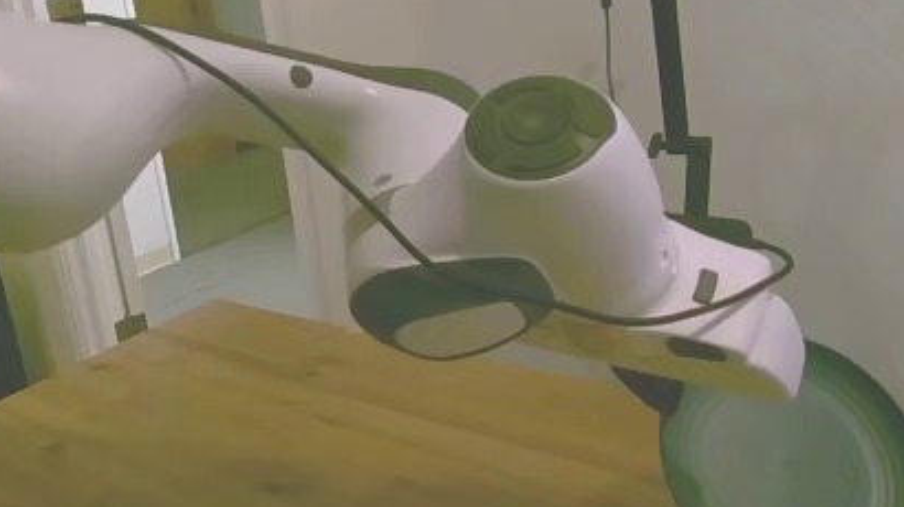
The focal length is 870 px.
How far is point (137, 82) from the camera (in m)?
0.410
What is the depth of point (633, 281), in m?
0.462
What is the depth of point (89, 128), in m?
0.378
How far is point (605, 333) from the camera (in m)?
0.490
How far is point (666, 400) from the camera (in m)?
0.621
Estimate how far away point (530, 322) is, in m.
0.457
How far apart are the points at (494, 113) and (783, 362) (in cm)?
22.9
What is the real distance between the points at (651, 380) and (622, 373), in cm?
2.0
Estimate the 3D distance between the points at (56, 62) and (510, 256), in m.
0.232
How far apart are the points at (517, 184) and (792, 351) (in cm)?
22.2
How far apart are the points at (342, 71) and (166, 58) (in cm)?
11.9
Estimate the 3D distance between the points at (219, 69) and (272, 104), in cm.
4.1
